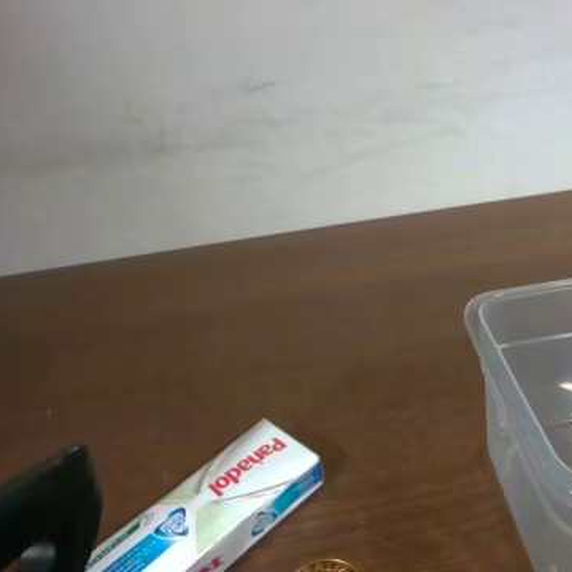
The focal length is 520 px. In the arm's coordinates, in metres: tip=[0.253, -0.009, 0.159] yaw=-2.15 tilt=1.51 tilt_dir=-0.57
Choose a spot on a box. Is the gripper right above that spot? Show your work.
Box: at (218, 514)
Going straight down, the gripper lands: below the image
Offset right in the image ≈ -0.083 m
Offset up in the image ≈ 0.100 m
Image right, in the arm's axes = (cos(yaw), sin(yaw)) = (cos(-2.15), sin(-2.15)) = (-0.547, -0.837)
Image up, in the arm's axes = (-sin(yaw), cos(yaw)) = (0.837, -0.547)
Move = offset right * image right + offset up * image up = -0.083 * (-0.547, -0.837) + 0.100 * (0.837, -0.547) = (0.129, 0.015) m
Goal = tip + move = (0.253, -0.009) + (0.129, 0.015) = (0.382, 0.006) m
Length of the move = sqrt(0.129^2 + 0.015^2) = 0.130 m
Lined up (within 0.02 m)? 0.130 >= 0.02, so no
